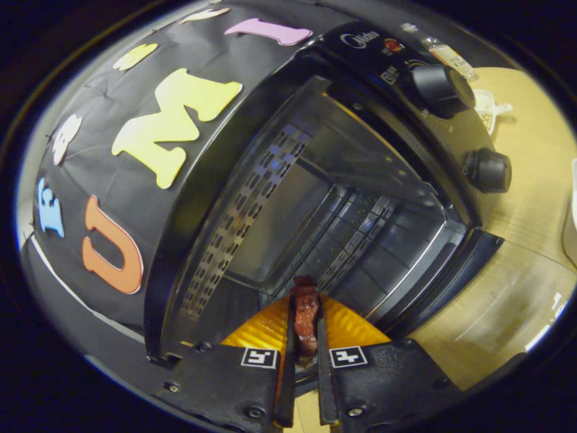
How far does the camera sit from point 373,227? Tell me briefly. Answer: 184 millimeters from the camera.
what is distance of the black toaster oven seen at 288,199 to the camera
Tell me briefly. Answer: I'd say 309 millimeters.
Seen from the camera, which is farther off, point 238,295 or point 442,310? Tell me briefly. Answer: Farther: point 238,295
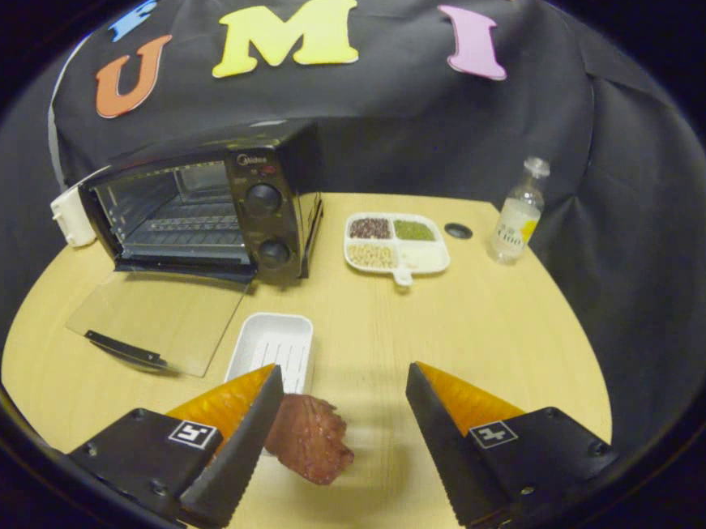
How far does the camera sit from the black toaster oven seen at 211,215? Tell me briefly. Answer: 403 millimeters from the camera.
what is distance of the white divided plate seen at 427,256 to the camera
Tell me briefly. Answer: I'd say 373 millimeters.
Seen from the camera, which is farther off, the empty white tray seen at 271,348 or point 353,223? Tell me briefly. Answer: Farther: point 353,223
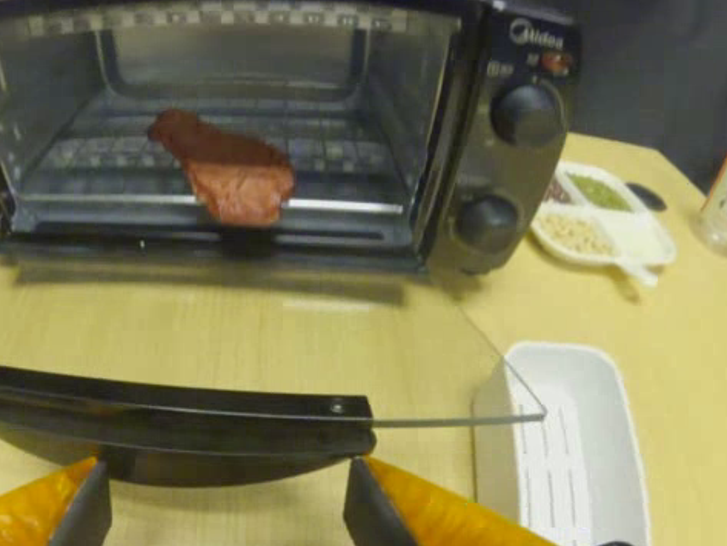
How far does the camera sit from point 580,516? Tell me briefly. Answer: 208 millimeters from the camera.
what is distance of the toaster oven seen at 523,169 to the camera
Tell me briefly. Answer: I'd say 258 millimeters.
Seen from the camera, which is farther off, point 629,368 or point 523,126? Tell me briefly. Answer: Farther: point 629,368
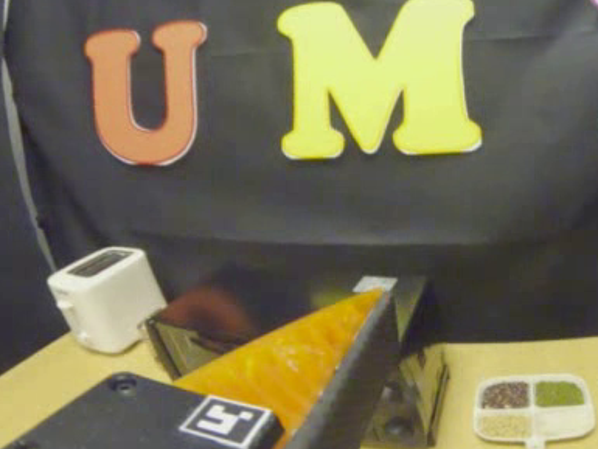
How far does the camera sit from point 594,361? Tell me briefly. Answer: 665 millimeters from the camera.
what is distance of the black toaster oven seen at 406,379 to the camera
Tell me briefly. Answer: I'd say 524 millimeters.
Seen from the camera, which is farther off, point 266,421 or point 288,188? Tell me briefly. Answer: Farther: point 288,188
